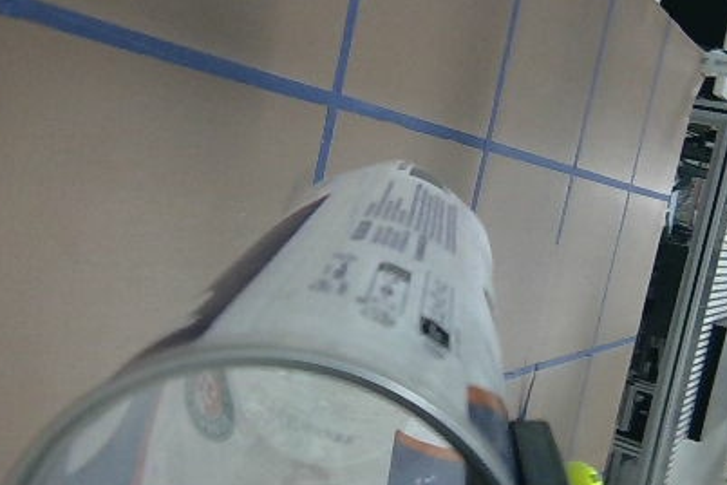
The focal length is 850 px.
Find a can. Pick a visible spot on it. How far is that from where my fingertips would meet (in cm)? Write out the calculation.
Where the fingertips would meet: at (509, 461), depth ≈ 15.9 cm
Can: at (322, 399), depth ≈ 21.7 cm
Forward = object depth − fingertip depth = 21.7 − 15.9 = 5.8 cm
Right of the fingertips ≈ -4.4 cm
Down from the fingertips ≈ -0.2 cm
Total distance = √(forward² + right² + down²) = √(5.8² + (-4.4)² + (-0.2)²) = 7.3 cm
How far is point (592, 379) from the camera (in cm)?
124.4
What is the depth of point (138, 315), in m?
0.45
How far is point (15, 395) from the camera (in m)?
0.40
